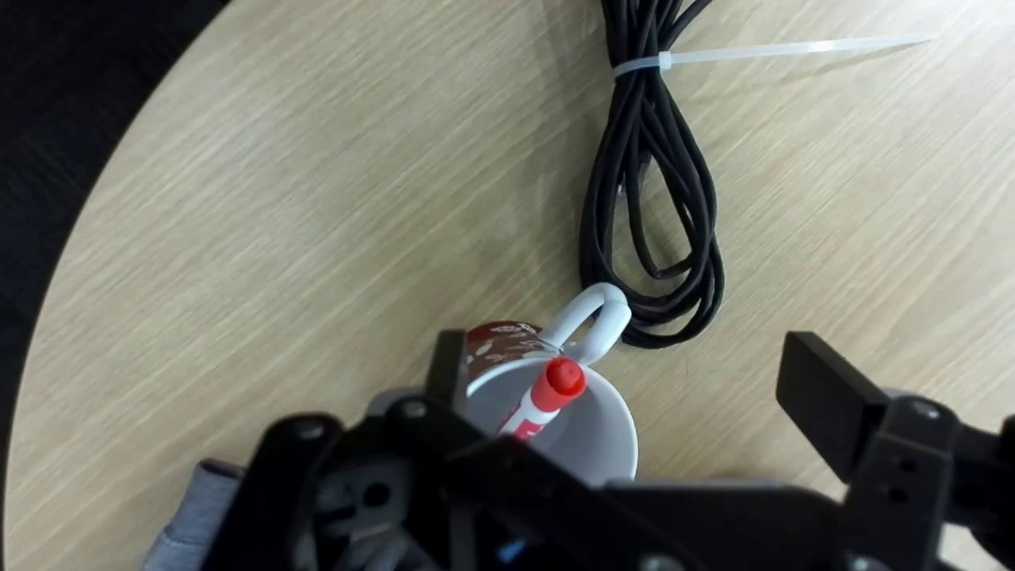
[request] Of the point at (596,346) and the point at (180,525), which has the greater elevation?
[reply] the point at (596,346)
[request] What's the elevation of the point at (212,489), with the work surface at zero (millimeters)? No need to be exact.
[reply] 15 mm
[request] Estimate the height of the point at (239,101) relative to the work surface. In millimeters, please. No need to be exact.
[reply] 0 mm
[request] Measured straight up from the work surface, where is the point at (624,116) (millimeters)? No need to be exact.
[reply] 31 mm
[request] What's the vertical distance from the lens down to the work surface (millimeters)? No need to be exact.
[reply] 330 mm
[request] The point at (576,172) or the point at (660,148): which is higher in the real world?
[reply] the point at (660,148)
